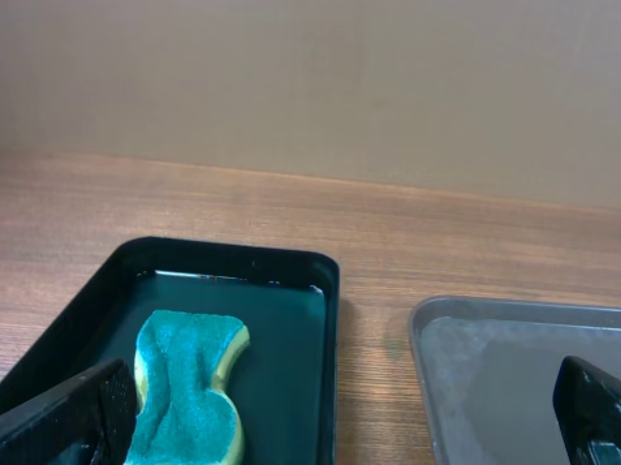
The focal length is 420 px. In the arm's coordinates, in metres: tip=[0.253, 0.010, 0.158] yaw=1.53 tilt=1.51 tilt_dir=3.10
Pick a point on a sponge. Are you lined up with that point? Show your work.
Sponge: pixel (195, 386)
Where the gripper would land if lowered straight down: below the picture
Offset right in the picture ≈ -0.074 m
Offset up in the picture ≈ 0.105 m
Picture right, in the arm's axes = (cos(yaw), sin(yaw)) = (cos(1.53), sin(1.53)) = (0.041, 0.999)
Picture up, in the arm's axes = (-sin(yaw), cos(yaw)) = (-0.999, 0.041)
Move = offset right × picture right + offset up × picture up = -0.074 × (0.041, 0.999) + 0.105 × (-0.999, 0.041) = (-0.108, -0.070) m
Goal = tip + move = (0.253, 0.010) + (-0.108, -0.070) = (0.145, -0.060) m
Length of the move = √((-0.108)² + (-0.070)²) = 0.129 m
Lined up (within 0.02 m)? 0.129 ≥ 0.02, so no
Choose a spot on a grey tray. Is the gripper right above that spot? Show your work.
Grey tray: pixel (555, 309)
Where the gripper would land if lowered straight down: below the picture
Offset right in the picture ≈ 0.210 m
Offset up in the picture ≈ 0.234 m
Picture right, in the arm's axes = (cos(yaw), sin(yaw)) = (cos(1.53), sin(1.53)) = (0.041, 0.999)
Picture up, in the arm's axes = (-sin(yaw), cos(yaw)) = (-0.999, 0.041)
Move = offset right × picture right + offset up × picture up = 0.210 × (0.041, 0.999) + 0.234 × (-0.999, 0.041) = (-0.225, 0.219) m
Goal = tip + move = (0.253, 0.010) + (-0.225, 0.219) = (0.028, 0.229) m
Length of the move = √((-0.225)² + 0.219²) = 0.314 m
Lined up (within 0.02 m)? 0.314 ≥ 0.02, so no
